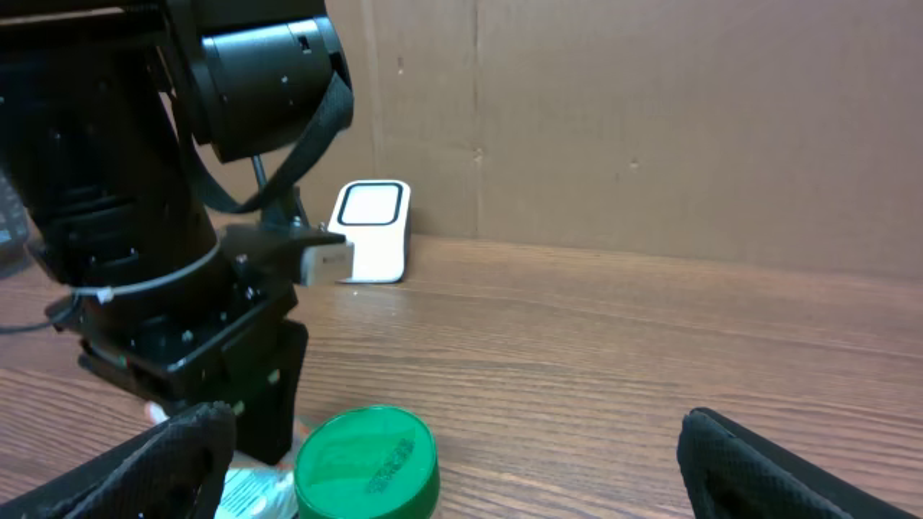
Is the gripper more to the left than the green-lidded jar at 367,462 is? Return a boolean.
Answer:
False
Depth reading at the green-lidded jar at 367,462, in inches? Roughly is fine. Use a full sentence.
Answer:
The camera's distance to the green-lidded jar at 367,462 comes out to 8 in.
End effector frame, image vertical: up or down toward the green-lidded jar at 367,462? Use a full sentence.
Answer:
In the wrist camera frame, the gripper points at the green-lidded jar at 367,462 by going down.
